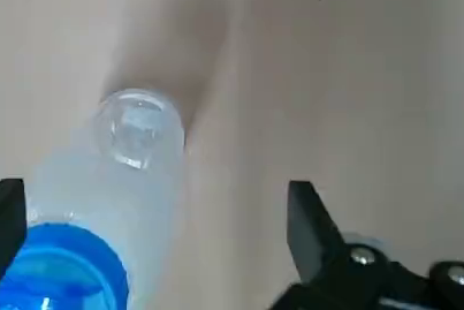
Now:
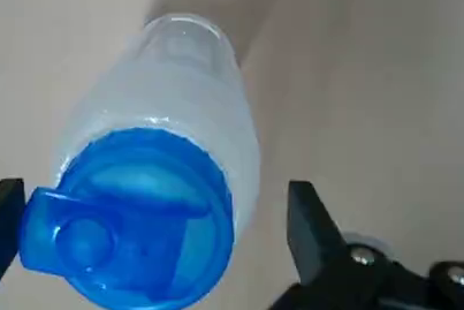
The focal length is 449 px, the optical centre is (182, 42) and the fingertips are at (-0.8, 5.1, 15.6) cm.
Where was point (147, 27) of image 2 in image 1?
[102, 102]
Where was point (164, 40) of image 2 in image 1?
[116, 114]
